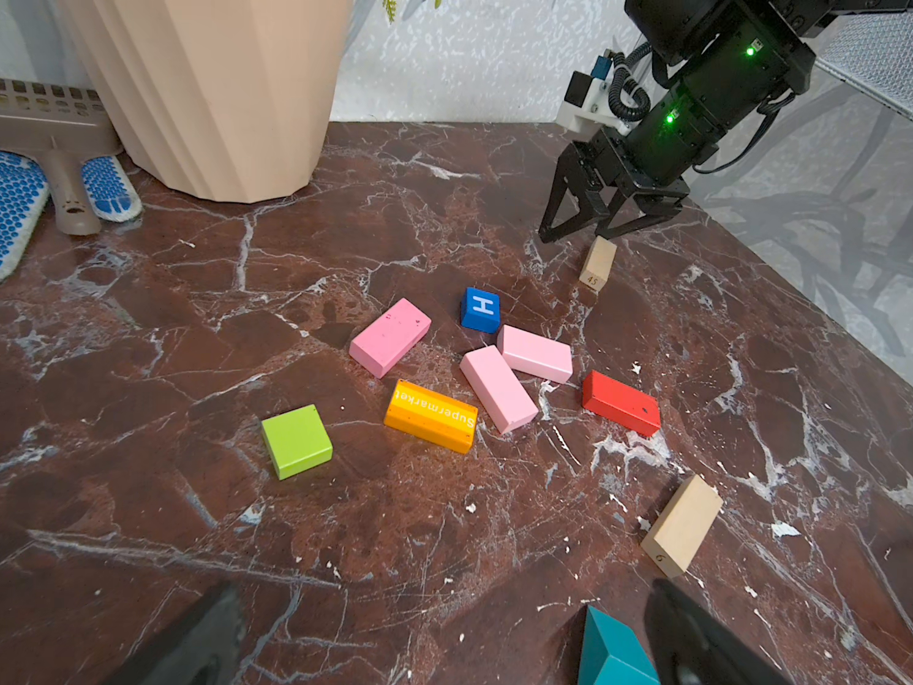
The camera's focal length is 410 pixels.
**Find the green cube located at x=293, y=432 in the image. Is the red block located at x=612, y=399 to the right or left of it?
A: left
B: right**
B

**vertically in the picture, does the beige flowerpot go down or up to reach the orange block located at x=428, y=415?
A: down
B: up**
A

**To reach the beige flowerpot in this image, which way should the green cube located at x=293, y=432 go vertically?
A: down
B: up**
B

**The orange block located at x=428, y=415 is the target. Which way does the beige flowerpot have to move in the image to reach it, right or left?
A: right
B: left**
A

